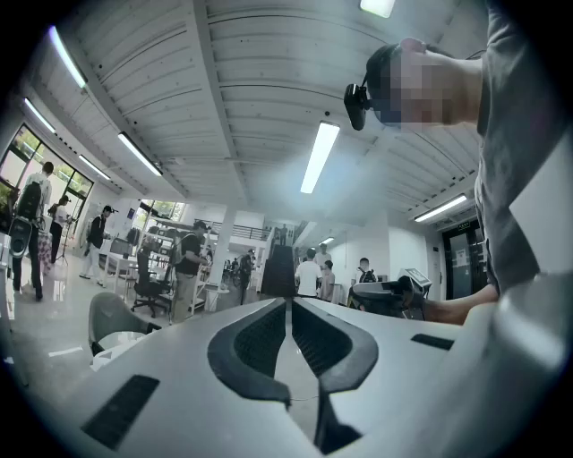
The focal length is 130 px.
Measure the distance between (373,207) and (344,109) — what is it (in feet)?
8.278

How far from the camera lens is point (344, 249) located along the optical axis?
170.99 inches

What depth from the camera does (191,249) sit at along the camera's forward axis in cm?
185.3

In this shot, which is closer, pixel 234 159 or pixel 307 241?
pixel 234 159

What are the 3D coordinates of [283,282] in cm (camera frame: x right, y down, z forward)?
(-15.3, 212.4, 526.8)

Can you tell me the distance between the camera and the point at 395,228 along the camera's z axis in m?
2.669

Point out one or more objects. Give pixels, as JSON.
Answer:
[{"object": "person", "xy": [524, 180]}]

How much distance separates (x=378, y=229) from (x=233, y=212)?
12.141ft

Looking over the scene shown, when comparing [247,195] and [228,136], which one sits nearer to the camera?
[228,136]

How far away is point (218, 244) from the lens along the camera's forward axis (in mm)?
3147

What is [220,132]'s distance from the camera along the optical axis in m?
1.441

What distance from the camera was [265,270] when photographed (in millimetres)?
5277

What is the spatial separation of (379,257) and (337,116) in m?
2.922

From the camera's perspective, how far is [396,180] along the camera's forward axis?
2026 mm

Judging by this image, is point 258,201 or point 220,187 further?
point 258,201

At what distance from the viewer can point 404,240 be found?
8.647ft

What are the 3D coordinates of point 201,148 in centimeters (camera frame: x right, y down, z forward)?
(-148.8, -142.0, 192.7)

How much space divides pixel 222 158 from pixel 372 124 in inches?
87.12
